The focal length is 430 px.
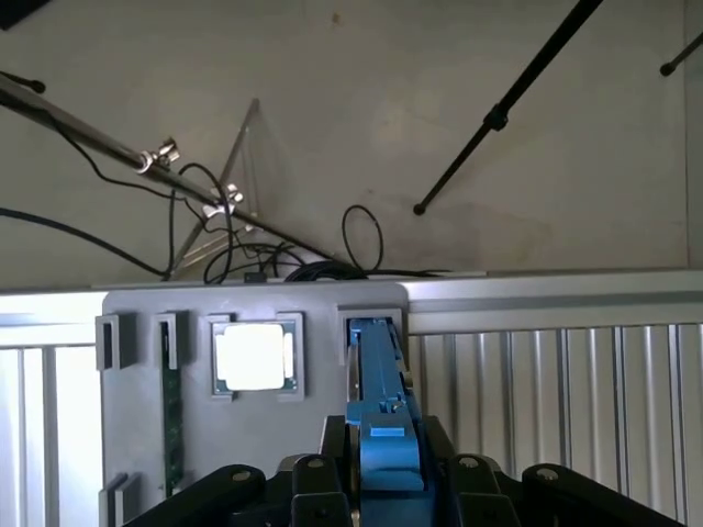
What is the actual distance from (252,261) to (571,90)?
3.239ft

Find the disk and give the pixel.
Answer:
(374, 372)

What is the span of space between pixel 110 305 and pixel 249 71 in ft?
3.43

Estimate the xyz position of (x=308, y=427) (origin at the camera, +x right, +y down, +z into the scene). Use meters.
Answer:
(-0.029, 0.107, 0.291)

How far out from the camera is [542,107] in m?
1.18

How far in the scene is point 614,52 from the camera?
3.904 feet

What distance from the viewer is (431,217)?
1.16 m

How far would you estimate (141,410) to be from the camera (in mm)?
288

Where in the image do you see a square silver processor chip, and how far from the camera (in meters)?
(256, 357), 0.282 meters

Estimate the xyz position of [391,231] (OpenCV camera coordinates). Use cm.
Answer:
(10.9, -10.0, 115.6)

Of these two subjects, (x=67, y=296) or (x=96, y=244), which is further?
(x=96, y=244)

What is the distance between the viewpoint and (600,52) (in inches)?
46.83

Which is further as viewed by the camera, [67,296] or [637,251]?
[637,251]

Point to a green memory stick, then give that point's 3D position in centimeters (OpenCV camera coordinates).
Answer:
[174,417], at (-11.6, 9.8, 28.2)

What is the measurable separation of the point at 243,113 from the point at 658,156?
3.755 ft

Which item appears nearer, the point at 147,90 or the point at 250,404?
the point at 250,404

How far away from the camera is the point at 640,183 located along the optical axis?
3.862 ft

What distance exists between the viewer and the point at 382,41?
117.5 cm

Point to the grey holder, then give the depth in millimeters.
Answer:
(143, 439), 288 millimeters

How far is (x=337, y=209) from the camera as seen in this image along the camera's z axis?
1.15 meters

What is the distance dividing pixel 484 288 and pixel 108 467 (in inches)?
11.26
